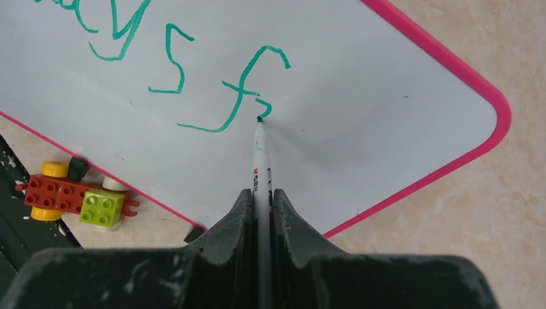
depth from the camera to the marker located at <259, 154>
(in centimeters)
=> It's roughly 15.8 cm from the lens.
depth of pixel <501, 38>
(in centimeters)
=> It's roughly 38.3 cm from the lens.
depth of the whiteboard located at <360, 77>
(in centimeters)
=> It's roughly 14.1 cm from the lens.
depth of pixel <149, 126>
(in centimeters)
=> It's roughly 22.5 cm from the lens.
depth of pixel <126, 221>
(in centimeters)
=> It's roughly 32.9 cm from the lens.
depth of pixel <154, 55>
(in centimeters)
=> It's roughly 17.5 cm from the lens.
